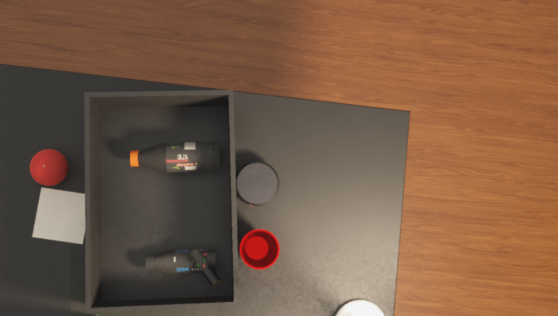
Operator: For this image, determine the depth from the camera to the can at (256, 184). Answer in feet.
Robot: 4.4 feet, roughly.
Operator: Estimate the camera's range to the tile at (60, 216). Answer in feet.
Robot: It's roughly 4.3 feet from the lens.
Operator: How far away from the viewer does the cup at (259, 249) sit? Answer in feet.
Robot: Maybe 4.4 feet.
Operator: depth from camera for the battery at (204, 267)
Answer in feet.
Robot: About 4.2 feet.
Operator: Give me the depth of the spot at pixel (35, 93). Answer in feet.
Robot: Depth: 4.4 feet.
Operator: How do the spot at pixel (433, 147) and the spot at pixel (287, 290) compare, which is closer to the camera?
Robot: Going with the spot at pixel (287, 290).
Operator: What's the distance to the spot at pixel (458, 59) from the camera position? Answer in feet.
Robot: 7.5 feet or so.
